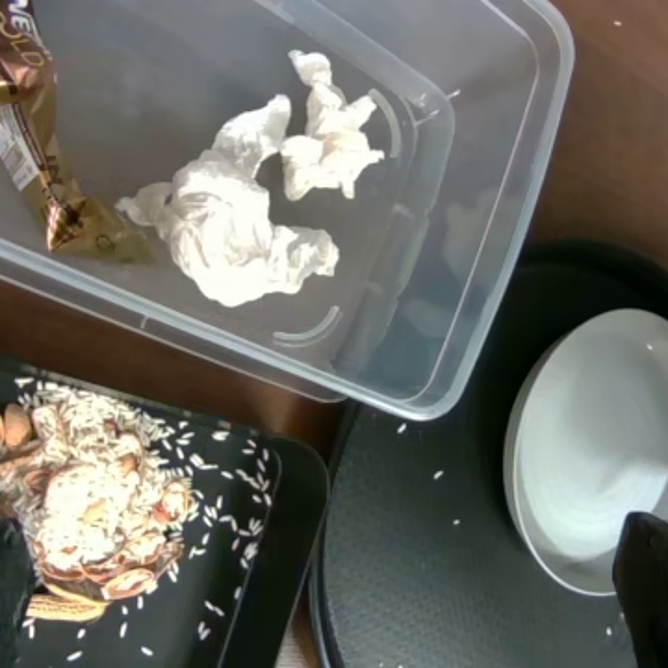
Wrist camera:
Q1. need to line up on the brown wrapper, how much each way
A: left by 12.3 cm and up by 5.7 cm B: right by 12.3 cm and up by 5.7 cm C: left by 12.3 cm and down by 5.7 cm D: right by 12.3 cm and down by 5.7 cm
A1. A

Q2. If the end effector travels 8.2 cm straight along where it's pointed, does it stop short of the brown wrapper?
A: No B: Yes
A2. B

